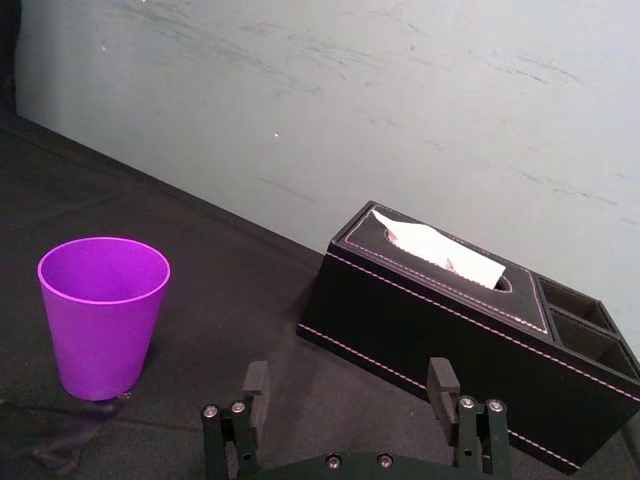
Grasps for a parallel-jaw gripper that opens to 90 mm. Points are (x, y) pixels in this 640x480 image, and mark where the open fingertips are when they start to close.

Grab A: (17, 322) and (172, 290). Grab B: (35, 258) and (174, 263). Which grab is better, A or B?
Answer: A

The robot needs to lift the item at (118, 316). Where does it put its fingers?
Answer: [[15, 308], [182, 306]]

